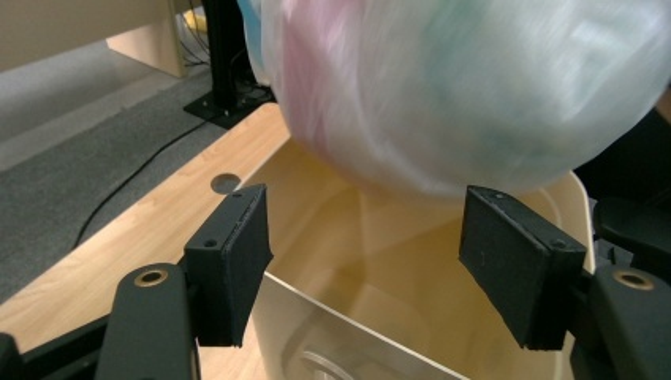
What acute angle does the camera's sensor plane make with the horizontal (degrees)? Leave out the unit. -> 44
